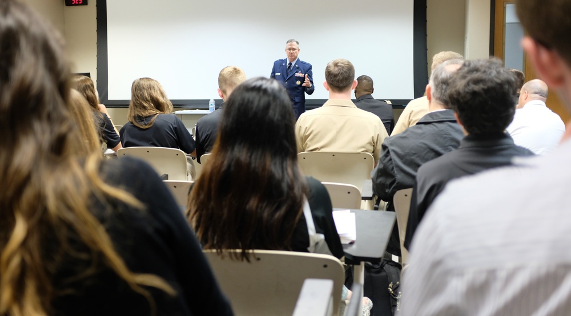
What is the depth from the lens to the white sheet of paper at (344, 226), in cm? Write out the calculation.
Edges: (343, 209), (347, 244)
Real span across the line of sight: about 12.4 cm
Apparent span = sqrt((347 - 343)^2 + (244 - 209)^2) = 35 px
Focal length: about 490 px
Depth = focal length * real span / apparent span = 490 * 12.4 / 35 = 173.6 cm
